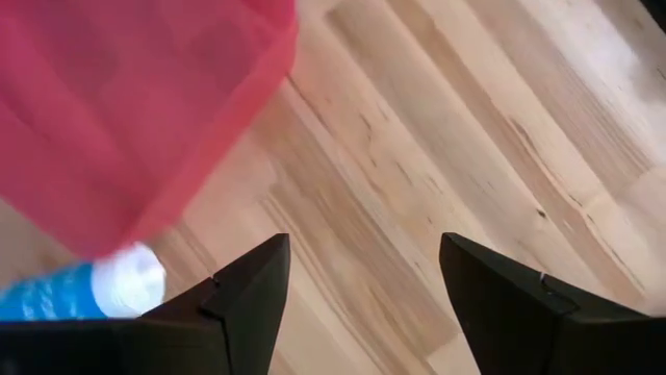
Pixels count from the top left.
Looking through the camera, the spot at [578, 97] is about 10 in away.
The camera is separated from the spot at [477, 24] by 9 in.
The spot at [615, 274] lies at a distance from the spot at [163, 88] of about 14 in.
